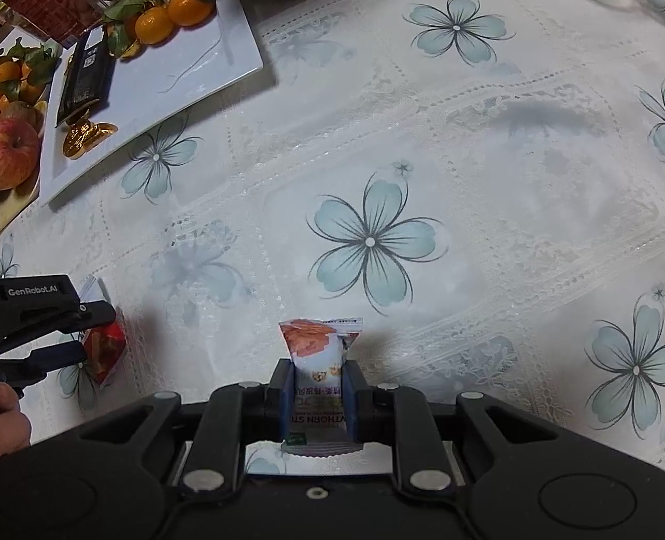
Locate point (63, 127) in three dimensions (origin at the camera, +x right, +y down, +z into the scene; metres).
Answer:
(-0.277, -0.150, 0.309)

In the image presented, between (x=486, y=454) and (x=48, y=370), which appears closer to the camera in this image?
(x=486, y=454)

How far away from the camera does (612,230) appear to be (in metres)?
0.188

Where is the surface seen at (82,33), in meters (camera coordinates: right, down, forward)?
(-0.296, -0.287, 0.326)

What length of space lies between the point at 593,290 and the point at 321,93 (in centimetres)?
21.8

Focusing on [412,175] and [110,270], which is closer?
[412,175]

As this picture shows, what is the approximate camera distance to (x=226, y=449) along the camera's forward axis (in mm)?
65

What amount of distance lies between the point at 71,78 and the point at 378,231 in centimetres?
35.7

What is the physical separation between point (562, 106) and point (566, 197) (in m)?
0.067

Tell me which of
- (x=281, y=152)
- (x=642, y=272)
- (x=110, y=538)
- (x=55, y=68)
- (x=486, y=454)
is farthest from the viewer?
(x=55, y=68)

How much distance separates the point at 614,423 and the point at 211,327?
0.850 feet

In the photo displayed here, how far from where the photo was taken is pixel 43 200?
0.286 m

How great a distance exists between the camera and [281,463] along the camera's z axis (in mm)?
204

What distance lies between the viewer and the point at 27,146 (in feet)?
0.974

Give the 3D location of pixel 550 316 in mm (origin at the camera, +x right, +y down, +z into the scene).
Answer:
(122, 26, 191)

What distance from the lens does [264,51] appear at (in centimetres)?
27.2

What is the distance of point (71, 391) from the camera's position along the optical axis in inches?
10.32

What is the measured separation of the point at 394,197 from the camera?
0.226 metres

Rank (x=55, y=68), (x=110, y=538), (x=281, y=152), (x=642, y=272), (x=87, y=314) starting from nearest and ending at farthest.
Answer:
(x=110, y=538), (x=642, y=272), (x=87, y=314), (x=281, y=152), (x=55, y=68)

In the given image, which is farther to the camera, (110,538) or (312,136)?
(312,136)

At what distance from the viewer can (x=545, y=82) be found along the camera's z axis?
0.699 ft

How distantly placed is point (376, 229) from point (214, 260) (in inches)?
4.22
